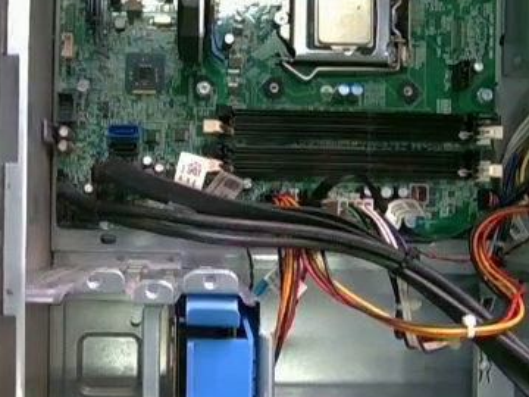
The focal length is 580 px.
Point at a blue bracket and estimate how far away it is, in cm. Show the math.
Location: (222, 362)
Endpoints: (187, 360), (254, 360)
Span in the image = 254 - 187 = 67 px
Real span ~ 2.2 cm
Depth = focal length * real span / span in the image = 580 * 2.2 / 67 = 19.0 cm
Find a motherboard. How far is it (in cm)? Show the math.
Location: (284, 31)
Endpoints: (56, 45), (496, 54)
Span in the image = sqrt((496 - 56)**2 + (54 - 45)**2) = 440 px
Real span ~ 24.8 cm
Depth = focal length * real span / span in the image = 580 * 24.8 / 440 = 32.7 cm
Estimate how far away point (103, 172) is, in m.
0.27
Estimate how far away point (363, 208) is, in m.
0.30
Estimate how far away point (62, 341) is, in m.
0.34
